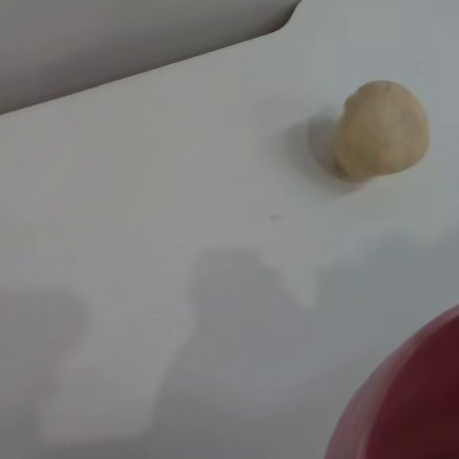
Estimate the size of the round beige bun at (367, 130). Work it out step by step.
True span ≈ 5.6 cm
Edge pixels: (334, 138), (426, 117)
Span in pixels = √((426 - 334)² + (138 - 117)²) = 94 px
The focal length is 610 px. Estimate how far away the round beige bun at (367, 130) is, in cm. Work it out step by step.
Depth = focal length × true span / span in pixels = 610 × 5.6 / 94 = 36.3 cm
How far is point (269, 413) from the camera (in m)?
0.312
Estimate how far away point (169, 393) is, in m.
0.307
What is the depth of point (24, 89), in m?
0.403
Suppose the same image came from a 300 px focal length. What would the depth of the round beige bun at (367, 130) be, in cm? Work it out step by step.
Depth = focal length × true span / span in pixels = 300 × 5.6 / 94 = 17.9 cm
